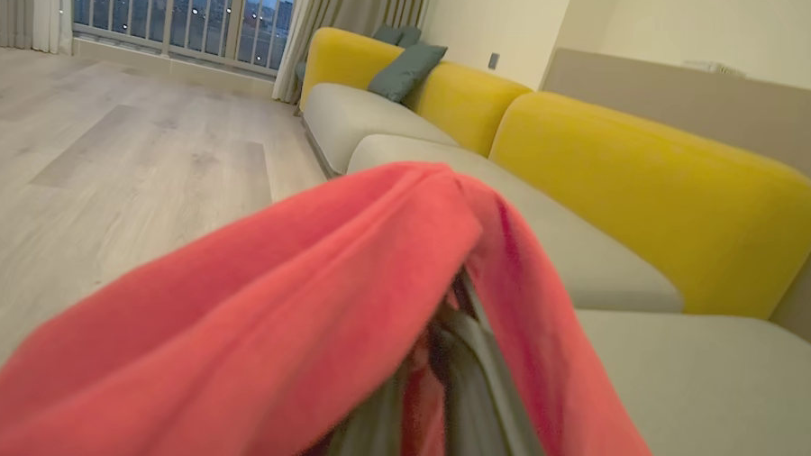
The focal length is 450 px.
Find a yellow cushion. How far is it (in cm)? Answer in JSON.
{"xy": [715, 212], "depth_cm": 108.7}
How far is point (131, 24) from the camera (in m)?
3.53
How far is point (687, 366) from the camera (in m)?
0.67
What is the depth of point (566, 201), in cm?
154.2
